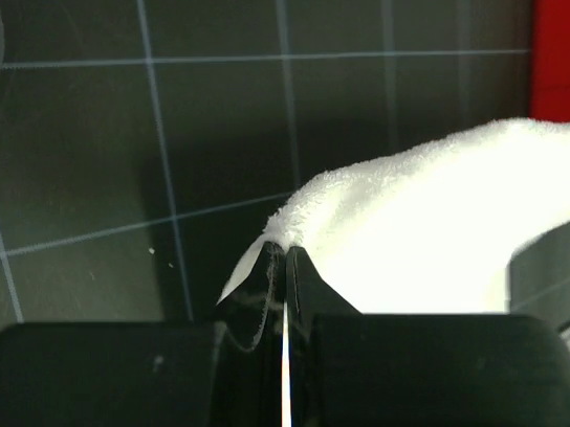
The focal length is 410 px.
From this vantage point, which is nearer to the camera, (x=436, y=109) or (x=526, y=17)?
(x=436, y=109)

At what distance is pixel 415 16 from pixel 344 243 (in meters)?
0.29

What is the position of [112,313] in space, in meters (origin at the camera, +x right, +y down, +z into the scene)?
(-0.118, 0.069, 0.285)

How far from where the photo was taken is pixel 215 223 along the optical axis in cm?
31.1

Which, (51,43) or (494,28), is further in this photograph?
(494,28)

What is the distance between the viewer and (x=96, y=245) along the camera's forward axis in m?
0.27

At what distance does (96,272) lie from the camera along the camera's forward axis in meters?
0.28

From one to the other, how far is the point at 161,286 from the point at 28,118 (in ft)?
0.45

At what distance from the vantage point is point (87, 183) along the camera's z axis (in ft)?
0.87

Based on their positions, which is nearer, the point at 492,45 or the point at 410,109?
the point at 410,109

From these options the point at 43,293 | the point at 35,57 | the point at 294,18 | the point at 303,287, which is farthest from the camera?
the point at 294,18

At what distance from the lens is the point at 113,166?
27.0 cm

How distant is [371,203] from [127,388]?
169 millimetres

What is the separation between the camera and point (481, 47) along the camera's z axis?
1.393 ft

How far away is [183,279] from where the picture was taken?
307 millimetres

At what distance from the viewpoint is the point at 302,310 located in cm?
8.5

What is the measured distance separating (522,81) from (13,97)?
501 mm

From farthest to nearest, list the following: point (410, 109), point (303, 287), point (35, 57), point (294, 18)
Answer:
point (410, 109) > point (294, 18) > point (35, 57) > point (303, 287)

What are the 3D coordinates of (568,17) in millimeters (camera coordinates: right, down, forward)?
(314, -217, 437)

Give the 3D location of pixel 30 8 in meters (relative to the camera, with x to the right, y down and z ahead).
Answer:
(-0.146, -0.118, 0.234)

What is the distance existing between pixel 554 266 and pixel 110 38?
615mm

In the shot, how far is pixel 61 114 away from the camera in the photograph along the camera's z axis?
0.25 metres

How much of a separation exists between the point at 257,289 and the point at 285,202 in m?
0.24
